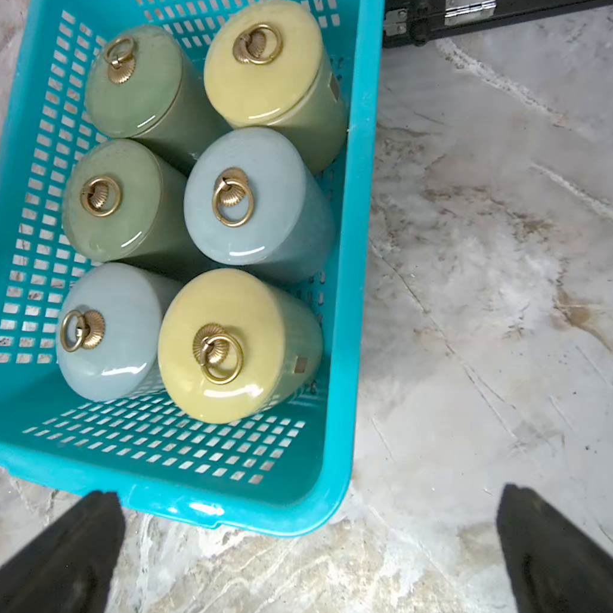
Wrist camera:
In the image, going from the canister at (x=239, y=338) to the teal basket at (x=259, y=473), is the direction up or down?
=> Down
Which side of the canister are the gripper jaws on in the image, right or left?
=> Right
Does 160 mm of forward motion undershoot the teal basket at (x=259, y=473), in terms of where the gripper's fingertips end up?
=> No
